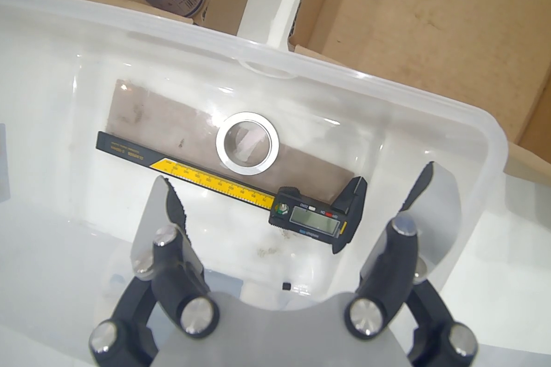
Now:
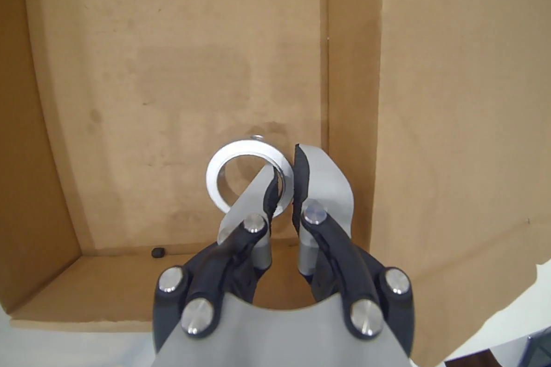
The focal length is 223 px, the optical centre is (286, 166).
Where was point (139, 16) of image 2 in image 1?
out of view
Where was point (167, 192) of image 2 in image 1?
[415, 48]
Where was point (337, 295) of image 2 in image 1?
on the gripper
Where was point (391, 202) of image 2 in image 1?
out of view
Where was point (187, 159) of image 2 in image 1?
[448, 29]
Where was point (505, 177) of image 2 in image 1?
out of view
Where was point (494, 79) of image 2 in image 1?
out of view
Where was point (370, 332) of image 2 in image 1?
on the gripper
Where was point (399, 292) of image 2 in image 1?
on the gripper
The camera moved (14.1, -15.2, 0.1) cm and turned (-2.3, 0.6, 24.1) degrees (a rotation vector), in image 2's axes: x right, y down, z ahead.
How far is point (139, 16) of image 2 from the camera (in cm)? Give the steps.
Same point in image 1: out of view, so can't triangulate
Depth ≈ 13.6 cm
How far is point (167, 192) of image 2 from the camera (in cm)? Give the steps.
Same point in image 1: (415, 48)
Lens distortion: small
Corrected for the turn = (415, 48) rotated by (2.3, -0.6, -24.1) degrees = (353, -6)
Disparity in y = -6 - 192 = -198 px
Pixels from centre = -6 - 166 = -172 px
Depth = (focal length * move down - pixels from centre * move ahead) / disparity = (223 * (-15.2) - (-172) * 0.1) / (-198) = (-3389.6 - (-17.2)) / (-198) = -3372.4 / (-198) = 17.0 cm
